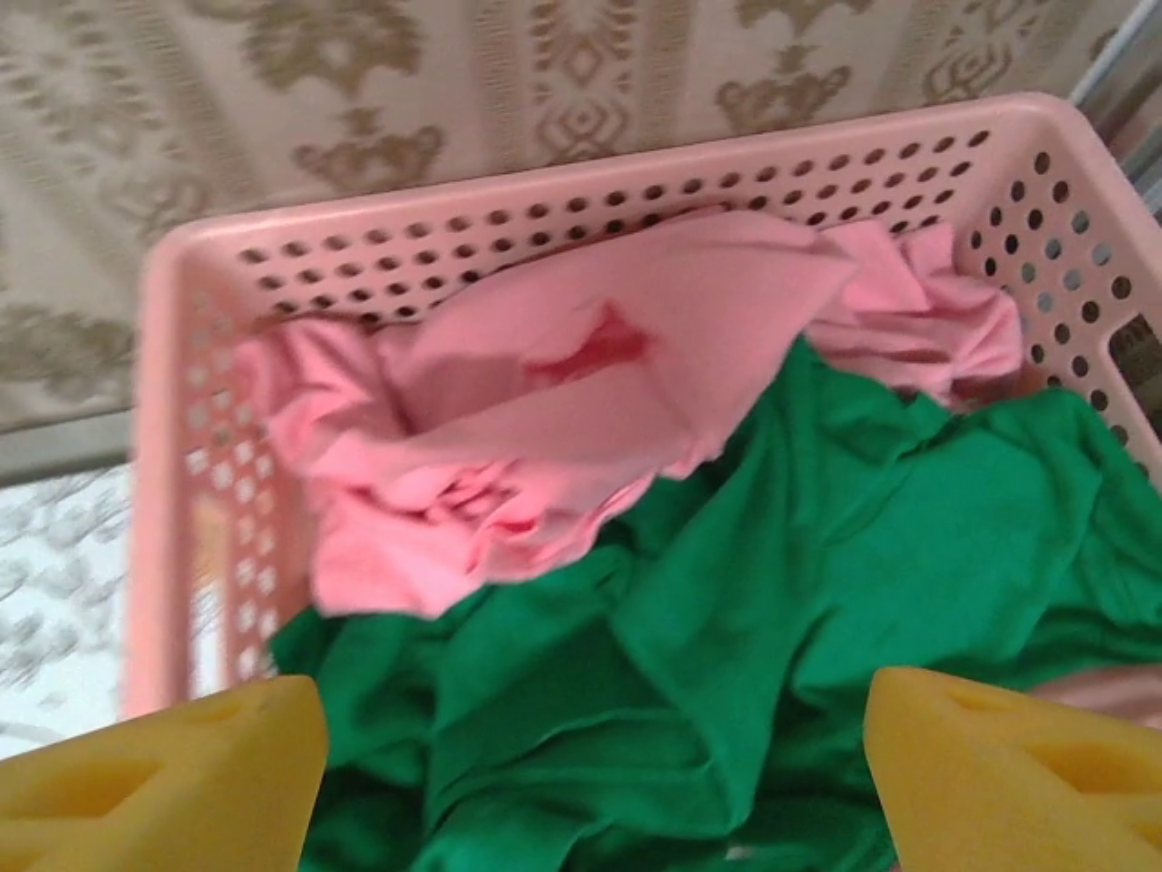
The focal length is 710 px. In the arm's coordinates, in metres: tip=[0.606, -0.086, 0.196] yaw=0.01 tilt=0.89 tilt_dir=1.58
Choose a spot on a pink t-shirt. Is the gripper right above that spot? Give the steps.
Pink t-shirt: at (545, 418)
Where the gripper would land: (590, 745)
Gap right in the image ≈ -0.013 m
Gap up in the image ≈ 0.090 m
Image right, in the arm's axes = (cos(yaw), sin(yaw)) = (cos(0.01), sin(0.01)) = (1.000, 0.010)
Image up, in the arm's axes = (-sin(yaw), cos(yaw)) = (-0.010, 1.000)
Move = gap right · image right + gap up · image up = -0.013 · (1.000, 0.010) + 0.090 · (-0.010, 1.000) = (-0.014, 0.090) m
Goal = tip + move = (0.606, -0.086) + (-0.014, 0.090) = (0.592, 0.004) m
Length of the move = √((-0.014)² + 0.090²) = 0.091 m
Lined up (within 0.02 m)? 0.091 ≥ 0.02, so no
